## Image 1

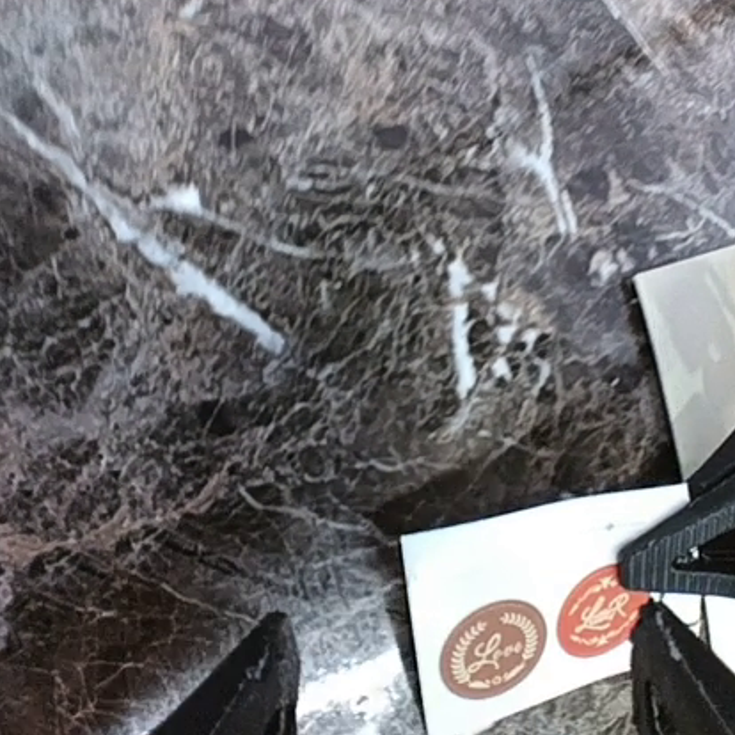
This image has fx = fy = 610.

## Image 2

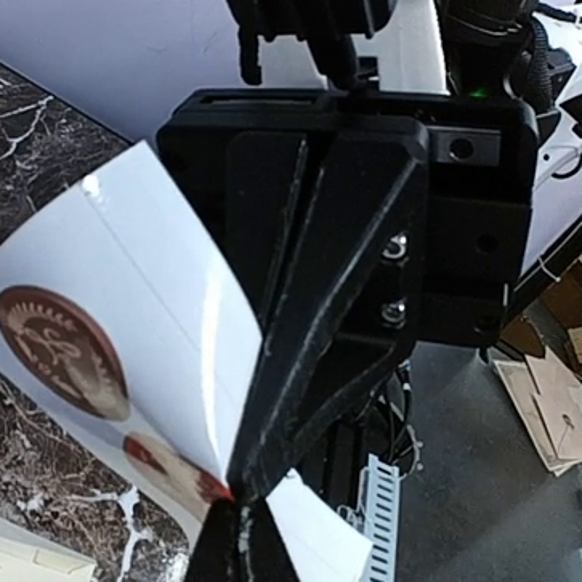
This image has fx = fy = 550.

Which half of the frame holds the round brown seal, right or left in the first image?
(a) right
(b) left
(a) right

